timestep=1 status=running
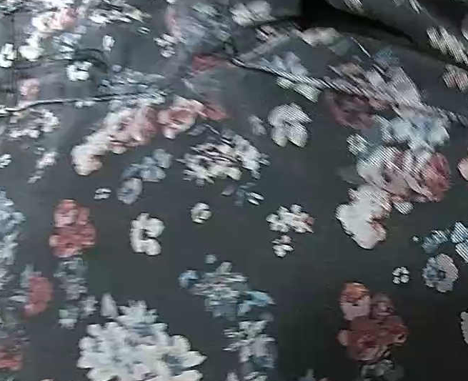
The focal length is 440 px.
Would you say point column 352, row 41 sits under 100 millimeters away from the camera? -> no
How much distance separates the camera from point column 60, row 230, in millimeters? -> 210 millimeters
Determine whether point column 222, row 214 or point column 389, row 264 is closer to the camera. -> point column 389, row 264
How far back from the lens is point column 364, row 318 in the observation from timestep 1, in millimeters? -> 156 millimeters
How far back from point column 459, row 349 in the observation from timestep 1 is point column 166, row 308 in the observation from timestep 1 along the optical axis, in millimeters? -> 38 millimeters
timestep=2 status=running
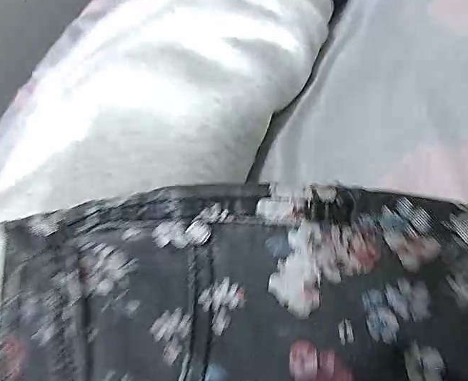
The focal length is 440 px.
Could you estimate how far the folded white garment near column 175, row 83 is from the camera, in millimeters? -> 244 millimeters
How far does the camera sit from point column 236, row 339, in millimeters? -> 161 millimeters
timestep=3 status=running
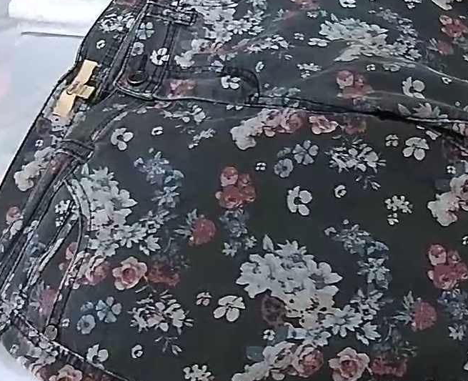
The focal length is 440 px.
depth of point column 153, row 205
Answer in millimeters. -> 296 millimeters
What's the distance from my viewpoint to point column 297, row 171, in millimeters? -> 283 millimeters
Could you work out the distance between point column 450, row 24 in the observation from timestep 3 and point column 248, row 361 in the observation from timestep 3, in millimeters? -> 326 millimeters
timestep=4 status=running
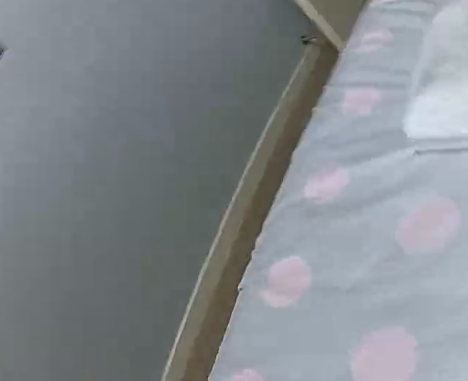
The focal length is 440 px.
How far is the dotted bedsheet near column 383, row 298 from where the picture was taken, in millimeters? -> 421 millimeters
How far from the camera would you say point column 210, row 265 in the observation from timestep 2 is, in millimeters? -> 183 millimeters
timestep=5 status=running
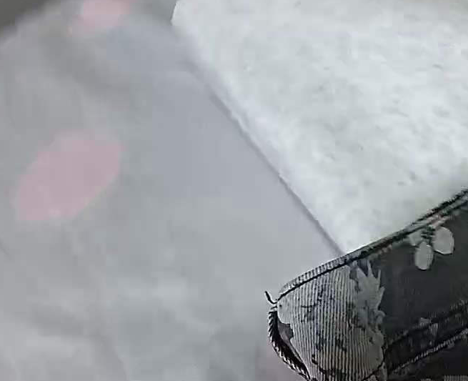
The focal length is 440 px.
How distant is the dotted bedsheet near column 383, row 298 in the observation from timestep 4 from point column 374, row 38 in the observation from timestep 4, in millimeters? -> 476 millimeters
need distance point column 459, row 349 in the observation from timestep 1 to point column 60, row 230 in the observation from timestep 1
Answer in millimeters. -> 190 millimeters
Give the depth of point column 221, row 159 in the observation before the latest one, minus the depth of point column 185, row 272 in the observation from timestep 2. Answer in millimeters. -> 1409 millimeters
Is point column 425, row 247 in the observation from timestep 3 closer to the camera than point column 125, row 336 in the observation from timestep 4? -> yes
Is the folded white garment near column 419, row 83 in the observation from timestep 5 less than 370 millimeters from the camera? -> yes
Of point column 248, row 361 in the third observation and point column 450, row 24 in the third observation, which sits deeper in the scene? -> point column 450, row 24 in the third observation
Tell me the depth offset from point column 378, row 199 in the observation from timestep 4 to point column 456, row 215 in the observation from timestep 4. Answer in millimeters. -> -87 millimeters
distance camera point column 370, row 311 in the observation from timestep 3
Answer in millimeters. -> 233 millimeters
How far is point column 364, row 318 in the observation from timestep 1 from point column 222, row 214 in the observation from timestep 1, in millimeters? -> 74 millimeters
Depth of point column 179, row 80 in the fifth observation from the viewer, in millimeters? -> 278 millimeters
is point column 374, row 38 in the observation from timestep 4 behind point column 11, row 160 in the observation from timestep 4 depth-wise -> no
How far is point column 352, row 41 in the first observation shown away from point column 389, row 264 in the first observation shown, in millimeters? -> 113 millimeters
